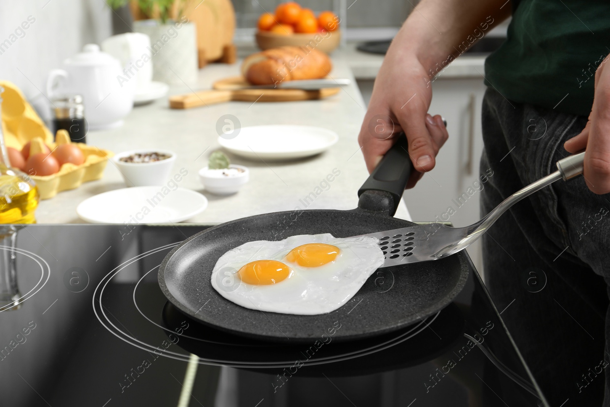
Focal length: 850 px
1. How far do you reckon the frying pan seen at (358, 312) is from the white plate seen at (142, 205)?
14 in
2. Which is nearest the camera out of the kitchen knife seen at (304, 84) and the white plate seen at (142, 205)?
the white plate
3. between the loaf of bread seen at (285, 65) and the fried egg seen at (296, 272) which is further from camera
the loaf of bread
